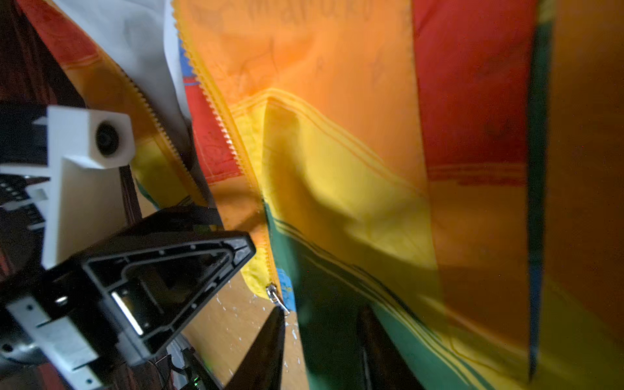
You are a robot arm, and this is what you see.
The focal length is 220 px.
**Question:** Distance from camera to the spot at [375, 132]: does it exceed 9 cm?
**Answer:** no

**Question:** Compute the depth of the spot at [523, 260] in camera coordinates. Tell me briefly.
**Answer:** It's roughly 6.3 cm from the lens.

**Question:** How far would I have to move to get from the spot at [156, 84] to the spot at [89, 338] in a straight line? Tell me briefly.
**Answer:** roughly 15.0 cm

**Question:** need distance the spot at [284, 368] to the spot at [523, 260]
Tell me briefly.
**Answer:** Looks like 22.1 cm.

**Question:** Judge whether the spot at [535, 303] lies more than 4 cm away from the camera.
**Answer:** yes

